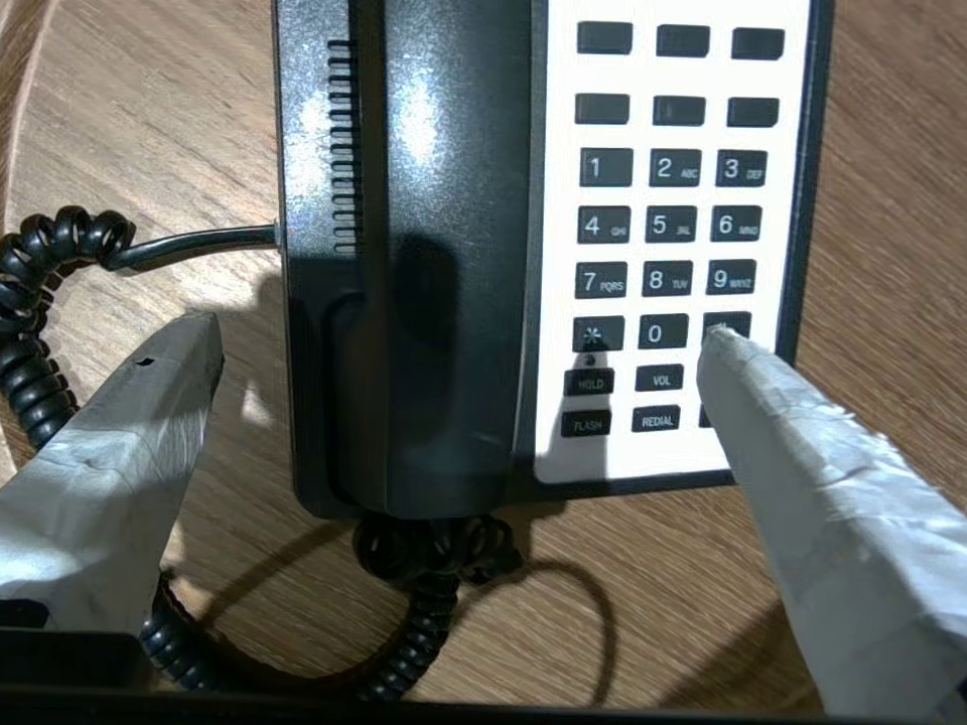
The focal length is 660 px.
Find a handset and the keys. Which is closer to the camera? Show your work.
Handset: at (448, 201), depth ≈ 14.0 cm
Keys: at (666, 226), depth ≈ 17.3 cm
Depths: 14.0 < 17.3
Closer: handset
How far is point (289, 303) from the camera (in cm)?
17.6
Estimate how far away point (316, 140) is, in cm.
16.5
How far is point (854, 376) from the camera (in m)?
0.262
